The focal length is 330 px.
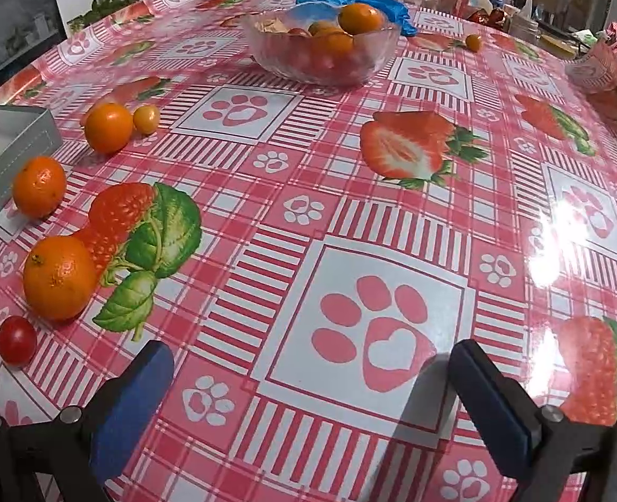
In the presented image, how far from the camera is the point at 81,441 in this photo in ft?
0.176

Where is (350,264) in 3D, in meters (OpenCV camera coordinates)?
(0.017, 0.006, 0.134)

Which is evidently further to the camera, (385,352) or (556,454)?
(385,352)

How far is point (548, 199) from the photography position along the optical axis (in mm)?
160

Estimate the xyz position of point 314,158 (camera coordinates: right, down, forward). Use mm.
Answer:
(3, -50, 175)

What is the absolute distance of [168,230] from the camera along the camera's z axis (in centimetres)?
14.7

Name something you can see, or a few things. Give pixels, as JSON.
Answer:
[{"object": "glass bowl", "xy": [324, 68]}, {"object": "blue plastic bag", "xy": [355, 2]}]

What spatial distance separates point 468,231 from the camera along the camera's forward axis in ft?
0.476

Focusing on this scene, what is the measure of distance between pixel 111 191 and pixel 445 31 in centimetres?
44.8

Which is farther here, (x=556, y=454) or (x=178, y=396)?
(x=178, y=396)

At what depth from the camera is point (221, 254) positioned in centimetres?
13.9

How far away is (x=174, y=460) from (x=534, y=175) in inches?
9.55

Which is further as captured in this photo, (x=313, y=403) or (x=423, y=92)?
(x=423, y=92)

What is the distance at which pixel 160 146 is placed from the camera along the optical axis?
188 millimetres

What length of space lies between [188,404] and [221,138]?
15.2cm

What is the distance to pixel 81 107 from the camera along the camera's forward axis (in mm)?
241

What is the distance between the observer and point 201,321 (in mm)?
120
